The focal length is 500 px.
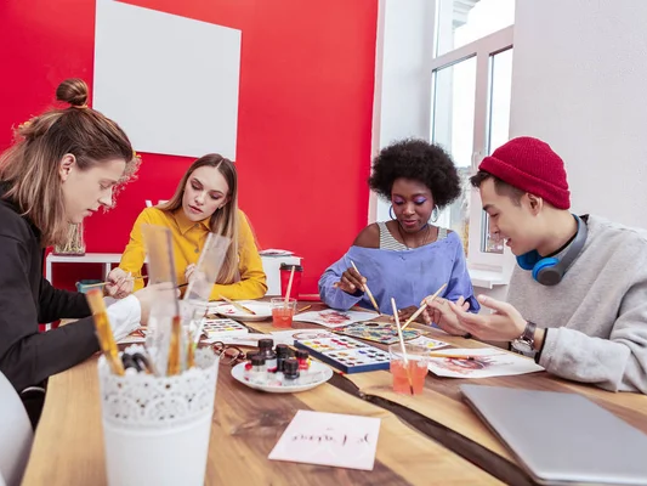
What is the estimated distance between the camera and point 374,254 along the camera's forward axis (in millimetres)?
2228

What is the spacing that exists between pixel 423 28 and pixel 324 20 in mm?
815

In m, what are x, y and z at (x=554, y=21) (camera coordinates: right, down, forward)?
(1.20, -1.16, 2.55)

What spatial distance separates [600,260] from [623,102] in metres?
1.29

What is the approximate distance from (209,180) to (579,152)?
179cm

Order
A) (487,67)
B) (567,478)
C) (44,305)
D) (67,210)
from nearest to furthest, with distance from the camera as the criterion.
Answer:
(567,478) → (67,210) → (44,305) → (487,67)

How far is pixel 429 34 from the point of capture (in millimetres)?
3876

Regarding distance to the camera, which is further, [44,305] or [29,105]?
[29,105]

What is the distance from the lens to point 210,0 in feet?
10.4

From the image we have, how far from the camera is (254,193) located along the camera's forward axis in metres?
3.35

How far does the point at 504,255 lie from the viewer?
9.75ft

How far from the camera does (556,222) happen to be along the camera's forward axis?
1.37 m

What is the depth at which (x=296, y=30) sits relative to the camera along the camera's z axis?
3478 millimetres

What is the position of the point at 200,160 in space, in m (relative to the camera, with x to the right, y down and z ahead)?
(-0.59, -0.40, 2.42)

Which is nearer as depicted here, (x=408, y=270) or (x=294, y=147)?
(x=408, y=270)

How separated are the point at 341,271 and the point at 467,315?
1.02 meters

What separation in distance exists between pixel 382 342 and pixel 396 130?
2679 millimetres

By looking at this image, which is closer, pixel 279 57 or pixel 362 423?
pixel 362 423

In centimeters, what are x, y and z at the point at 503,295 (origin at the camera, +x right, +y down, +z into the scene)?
(105, 31, 287)

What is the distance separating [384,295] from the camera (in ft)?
7.08

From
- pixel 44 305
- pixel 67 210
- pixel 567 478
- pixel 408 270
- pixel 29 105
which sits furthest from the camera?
pixel 29 105

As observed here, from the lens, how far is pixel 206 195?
2304mm

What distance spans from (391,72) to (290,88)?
820 millimetres
